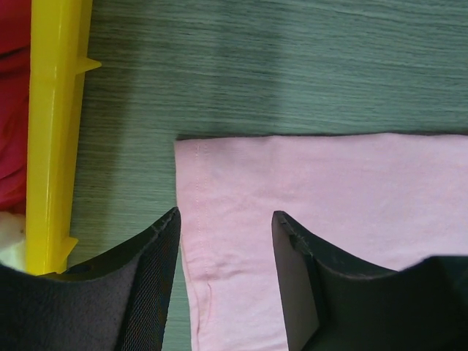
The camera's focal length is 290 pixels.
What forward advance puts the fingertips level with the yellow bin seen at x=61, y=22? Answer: about 2.3 cm
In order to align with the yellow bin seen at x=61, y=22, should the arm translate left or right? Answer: left
